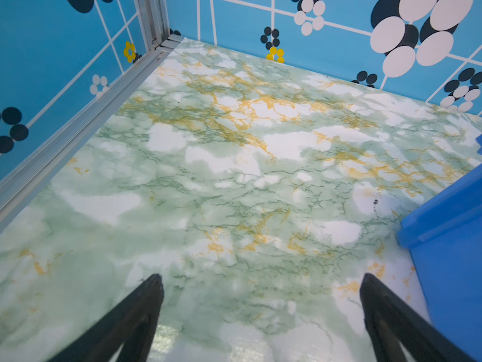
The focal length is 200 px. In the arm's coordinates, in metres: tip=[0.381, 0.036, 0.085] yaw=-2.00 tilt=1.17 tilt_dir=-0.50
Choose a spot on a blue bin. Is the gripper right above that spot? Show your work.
Blue bin: pixel (469, 235)
Spot straight below the gripper: (240, 310)
Error right in the picture ≈ 0.158 m
Error up in the picture ≈ 0.036 m
Picture right, in the arm's axes = (cos(yaw), sin(yaw)) = (cos(-2.00), sin(-2.00)) = (-0.416, -0.909)
Picture up, in the arm's axes = (-sin(yaw), cos(yaw)) = (0.909, -0.416)
Move = error right × picture right + error up × picture up = 0.158 × (-0.416, -0.909) + 0.036 × (0.909, -0.416) = (-0.033, -0.159) m
Target = tip + move = (0.381, 0.036) + (-0.033, -0.159) = (0.348, -0.123) m
Length of the move = √((-0.033)² + (-0.159)²) = 0.162 m
Lined up (within 0.02 m)? 0.162 ≥ 0.02, so no
